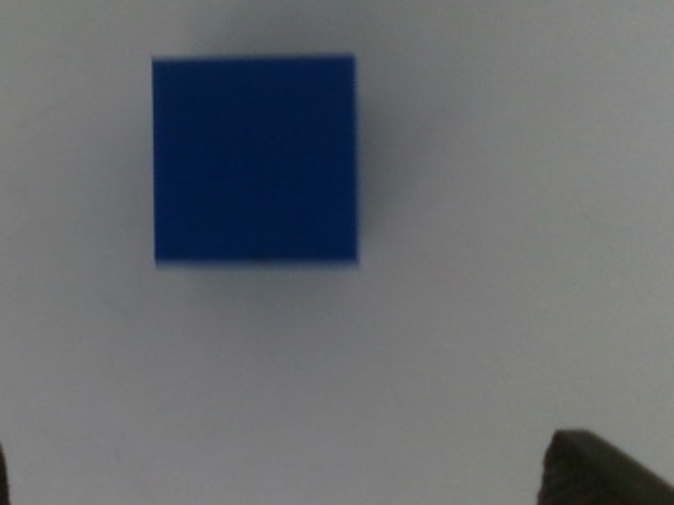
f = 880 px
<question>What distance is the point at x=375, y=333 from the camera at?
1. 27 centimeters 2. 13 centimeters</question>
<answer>1</answer>
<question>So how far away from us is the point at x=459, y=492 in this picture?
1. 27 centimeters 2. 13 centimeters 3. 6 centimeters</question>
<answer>1</answer>
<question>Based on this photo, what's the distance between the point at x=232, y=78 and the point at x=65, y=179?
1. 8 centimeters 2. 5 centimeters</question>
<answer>1</answer>
